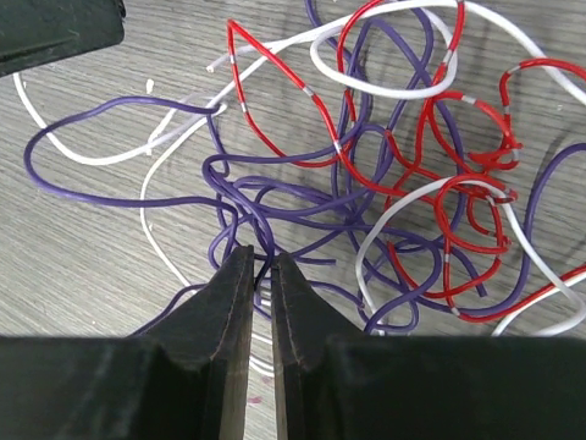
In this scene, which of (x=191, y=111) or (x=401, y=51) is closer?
(x=401, y=51)

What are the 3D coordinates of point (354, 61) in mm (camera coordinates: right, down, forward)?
(18, -47, 141)

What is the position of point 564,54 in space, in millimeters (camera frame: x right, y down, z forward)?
(68, -41, 121)

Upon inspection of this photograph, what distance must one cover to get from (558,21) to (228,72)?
0.329 ft

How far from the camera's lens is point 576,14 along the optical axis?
0.383 ft

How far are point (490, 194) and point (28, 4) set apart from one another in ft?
0.416

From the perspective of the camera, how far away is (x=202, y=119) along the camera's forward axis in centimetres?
17.6

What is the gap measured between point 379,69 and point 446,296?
69 millimetres

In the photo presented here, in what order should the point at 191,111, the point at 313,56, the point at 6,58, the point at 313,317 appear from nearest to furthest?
the point at 313,317 → the point at 6,58 → the point at 313,56 → the point at 191,111

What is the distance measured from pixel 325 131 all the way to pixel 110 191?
11.1 cm

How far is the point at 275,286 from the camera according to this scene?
121 millimetres

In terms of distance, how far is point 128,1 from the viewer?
0.578ft

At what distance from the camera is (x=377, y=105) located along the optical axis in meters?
0.145

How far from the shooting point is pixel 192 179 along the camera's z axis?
0.618 feet

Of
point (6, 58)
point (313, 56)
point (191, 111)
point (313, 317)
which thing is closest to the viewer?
point (313, 317)

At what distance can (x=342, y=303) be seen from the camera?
6.80 inches

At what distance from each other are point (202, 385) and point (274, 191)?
116 millimetres

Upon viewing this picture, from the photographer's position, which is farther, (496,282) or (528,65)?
(496,282)

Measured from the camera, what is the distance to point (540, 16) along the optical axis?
120 mm

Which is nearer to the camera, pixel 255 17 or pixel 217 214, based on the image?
pixel 255 17

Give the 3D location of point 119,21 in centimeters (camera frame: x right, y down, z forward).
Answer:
(-4.7, -5.3, 12.3)

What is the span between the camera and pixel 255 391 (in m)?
0.208
